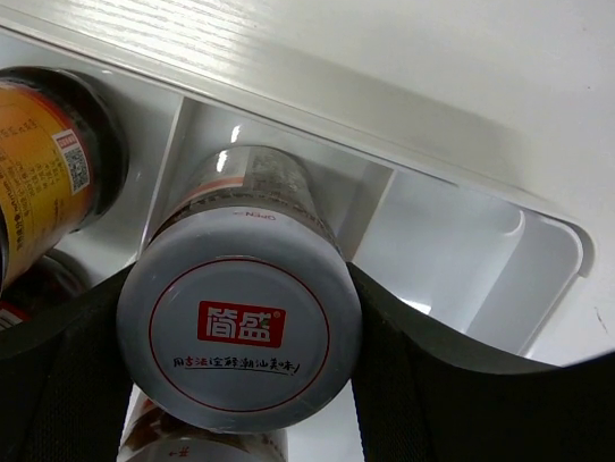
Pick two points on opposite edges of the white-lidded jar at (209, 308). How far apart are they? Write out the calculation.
True size ≈ 5.6 cm
Edge pixels: (120, 347), (338, 253)
Size in pixels = √((338 - 120)² + (347 - 253)²) = 237 px
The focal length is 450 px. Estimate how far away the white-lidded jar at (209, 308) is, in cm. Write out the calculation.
Depth = focal length × true size / size in pixels = 450 × 5.6 / 237 = 10.6 cm
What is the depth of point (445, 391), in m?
0.062
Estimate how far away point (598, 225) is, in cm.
20.3
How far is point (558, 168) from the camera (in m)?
0.194
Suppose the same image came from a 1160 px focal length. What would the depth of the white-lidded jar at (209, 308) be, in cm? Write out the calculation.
Depth = focal length × true size / size in pixels = 1160 × 5.6 / 237 = 27.4 cm
